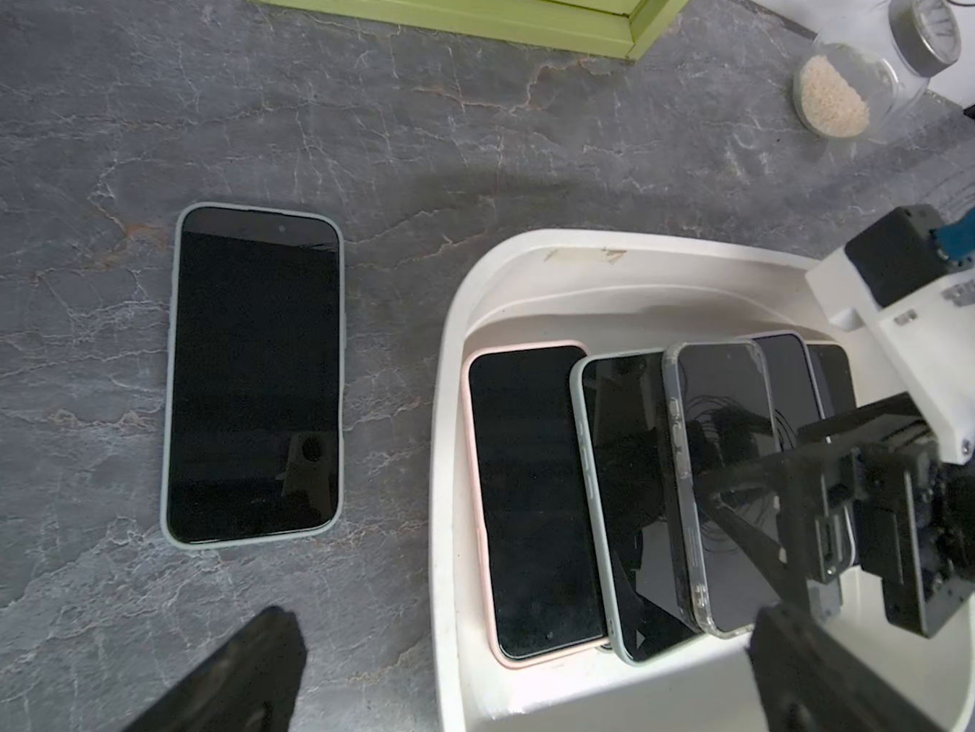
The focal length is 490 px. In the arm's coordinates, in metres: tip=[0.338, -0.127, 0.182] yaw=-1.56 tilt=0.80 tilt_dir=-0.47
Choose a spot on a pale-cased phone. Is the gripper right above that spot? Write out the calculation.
Pale-cased phone: pixel (253, 369)
Where the gripper would land: (378, 526)
Gap right in the image ≈ -0.063 m
Gap up in the image ≈ 0.071 m
Image right, in the arm's axes = (cos(yaw), sin(yaw)) = (cos(-1.56), sin(-1.56)) = (0.011, -1.000)
Image up, in the arm's axes = (-sin(yaw), cos(yaw)) = (1.000, 0.011)
Move = gap right · image right + gap up · image up = -0.063 · (0.011, -1.000) + 0.071 · (1.000, 0.011) = (0.070, 0.064) m
New position = tip + move = (0.338, -0.127) + (0.070, 0.064) = (0.408, -0.063) m
Distance to move = √(0.070² + 0.064²) = 0.095 m
Lined up (within 0.02 m)? 0.095 ≥ 0.02, so no
